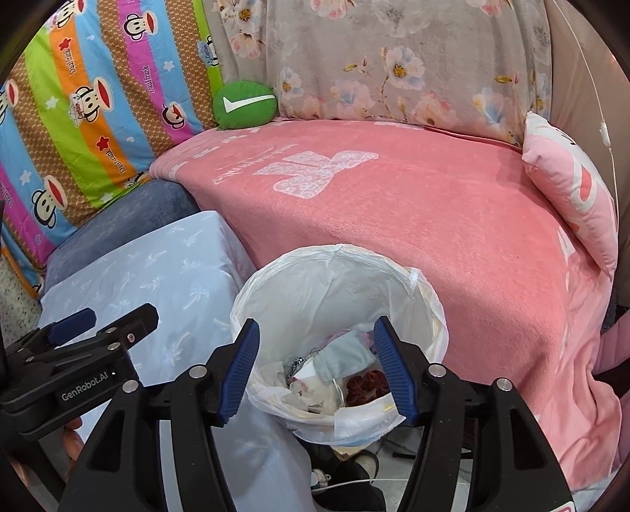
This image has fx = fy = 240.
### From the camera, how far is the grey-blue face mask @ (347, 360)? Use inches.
roughly 14.7 in

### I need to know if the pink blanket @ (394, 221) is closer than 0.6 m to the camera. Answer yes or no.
yes

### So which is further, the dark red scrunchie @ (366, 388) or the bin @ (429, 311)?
the dark red scrunchie

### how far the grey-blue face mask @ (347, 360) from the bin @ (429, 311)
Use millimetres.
roughly 171 mm

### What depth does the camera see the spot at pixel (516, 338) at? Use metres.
roughly 0.224 m

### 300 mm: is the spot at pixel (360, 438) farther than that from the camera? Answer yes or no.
no

